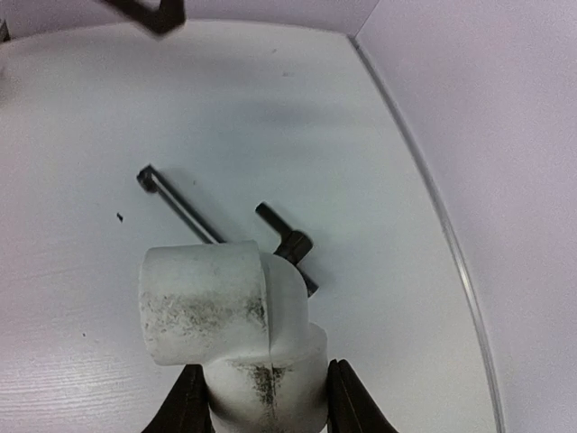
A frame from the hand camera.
The thin metal strip at pixel <431, 189> appears at a camera distance of 507 millimeters.
The point at <325, 267> appears at a camera distance of 374 millimeters.
Measured from the camera, the farther of the point at <373, 81> and the point at <282, 71> is the point at <373, 81>.
The point at <383, 342> has a depth from the camera of 360 millimeters.
The distance between the lens and the point at <413, 358> is 365 millimeters.
Judging by eye, the point at <394, 34> is 537 millimeters from the camera.
The distance from the camera to the point at <274, 245> is 363 millimeters.
